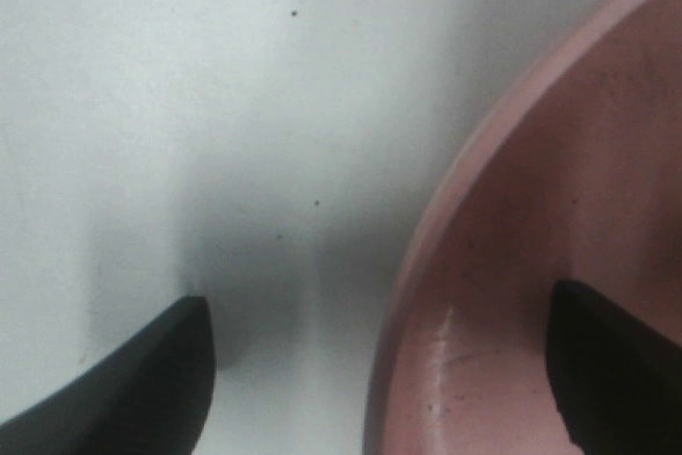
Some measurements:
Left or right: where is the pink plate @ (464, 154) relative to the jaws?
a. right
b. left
a.
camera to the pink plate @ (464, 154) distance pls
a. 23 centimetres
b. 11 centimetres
b.
